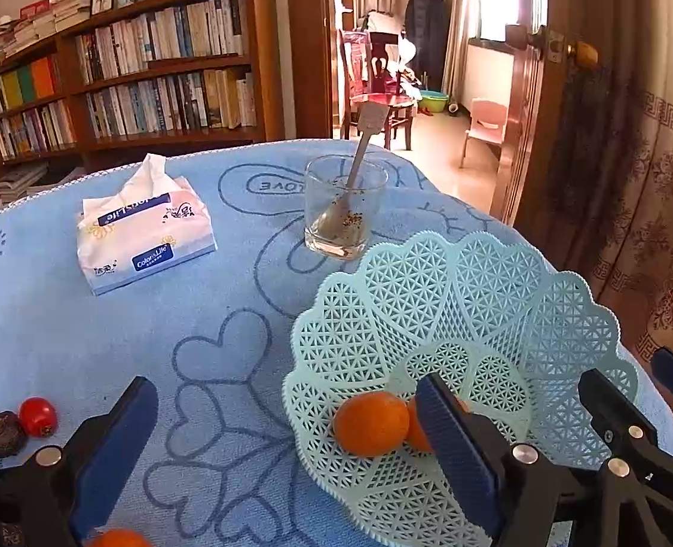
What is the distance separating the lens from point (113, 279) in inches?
10.95

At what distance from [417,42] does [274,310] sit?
180.74 inches

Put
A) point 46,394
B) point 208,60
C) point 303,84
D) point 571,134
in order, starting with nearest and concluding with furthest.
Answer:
point 46,394 → point 571,134 → point 208,60 → point 303,84

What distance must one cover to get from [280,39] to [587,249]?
1199 millimetres

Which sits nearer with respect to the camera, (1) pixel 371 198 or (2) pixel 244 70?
(1) pixel 371 198

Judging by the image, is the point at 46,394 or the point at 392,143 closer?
the point at 46,394

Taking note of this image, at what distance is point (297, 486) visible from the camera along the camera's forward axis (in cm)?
17.9

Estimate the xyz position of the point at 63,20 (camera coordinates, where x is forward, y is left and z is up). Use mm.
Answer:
(829, 961, 963)

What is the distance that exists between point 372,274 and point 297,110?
120.7cm

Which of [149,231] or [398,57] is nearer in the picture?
[149,231]

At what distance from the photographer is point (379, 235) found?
0.356 metres

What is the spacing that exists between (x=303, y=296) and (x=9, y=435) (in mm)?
245

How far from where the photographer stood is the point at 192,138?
1.161m

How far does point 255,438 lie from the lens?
0.199 meters

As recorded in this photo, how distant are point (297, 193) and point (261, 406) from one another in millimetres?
261

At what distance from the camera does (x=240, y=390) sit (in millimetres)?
223

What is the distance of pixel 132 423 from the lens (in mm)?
85

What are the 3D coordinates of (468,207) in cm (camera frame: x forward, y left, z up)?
(38.9, -14.8, 7.3)

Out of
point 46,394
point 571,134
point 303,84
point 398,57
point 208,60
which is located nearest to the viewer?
point 46,394

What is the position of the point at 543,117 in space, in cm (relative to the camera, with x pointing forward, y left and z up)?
(53.6, -37.5, 27.2)

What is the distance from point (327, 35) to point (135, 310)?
1.204 metres

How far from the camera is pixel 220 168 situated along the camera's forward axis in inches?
16.71

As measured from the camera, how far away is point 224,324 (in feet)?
0.862
